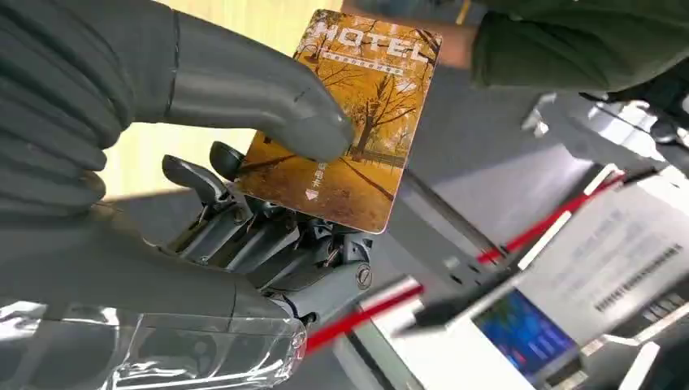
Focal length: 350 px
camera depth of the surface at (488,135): 2.78 metres
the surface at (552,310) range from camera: 6.19 metres
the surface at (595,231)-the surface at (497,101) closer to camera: the surface at (497,101)
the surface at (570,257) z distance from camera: 5.94 metres
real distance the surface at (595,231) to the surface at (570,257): 0.58 metres
